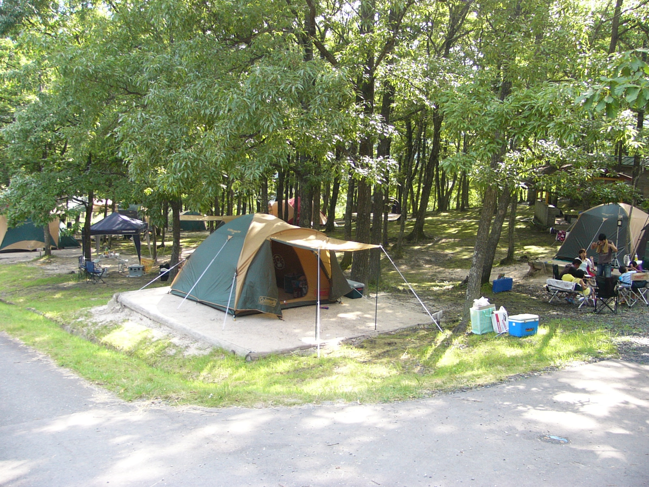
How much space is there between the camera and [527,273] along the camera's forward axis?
15188 millimetres

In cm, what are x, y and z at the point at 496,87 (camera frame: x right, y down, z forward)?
(387, -351, 1116)

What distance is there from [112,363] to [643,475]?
664cm

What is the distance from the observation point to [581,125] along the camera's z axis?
8.45 m

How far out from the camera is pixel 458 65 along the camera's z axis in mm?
11906

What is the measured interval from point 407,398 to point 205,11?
9109mm

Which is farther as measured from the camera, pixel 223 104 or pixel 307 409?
pixel 223 104

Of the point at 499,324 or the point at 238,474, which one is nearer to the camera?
the point at 238,474

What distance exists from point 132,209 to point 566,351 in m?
29.5

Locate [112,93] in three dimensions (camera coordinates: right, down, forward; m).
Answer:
(-4.95, -3.51, 11.58)

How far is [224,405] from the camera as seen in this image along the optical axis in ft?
18.1

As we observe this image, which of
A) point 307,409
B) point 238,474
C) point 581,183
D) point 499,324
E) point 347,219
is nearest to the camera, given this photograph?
point 238,474

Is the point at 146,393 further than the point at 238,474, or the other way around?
the point at 146,393

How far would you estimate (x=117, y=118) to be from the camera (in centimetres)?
1235

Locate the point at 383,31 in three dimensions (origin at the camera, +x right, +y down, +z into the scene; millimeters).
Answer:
(1202, -4345, 10172)

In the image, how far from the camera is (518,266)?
1669 cm

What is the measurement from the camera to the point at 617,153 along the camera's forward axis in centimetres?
1916

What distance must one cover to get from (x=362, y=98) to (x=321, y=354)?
5.72 meters

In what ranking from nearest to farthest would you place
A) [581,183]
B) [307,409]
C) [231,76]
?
[307,409] < [231,76] < [581,183]

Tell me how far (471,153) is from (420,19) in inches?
300

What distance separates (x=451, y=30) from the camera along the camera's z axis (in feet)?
50.1

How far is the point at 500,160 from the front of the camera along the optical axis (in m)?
9.84

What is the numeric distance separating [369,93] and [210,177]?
16.0 feet
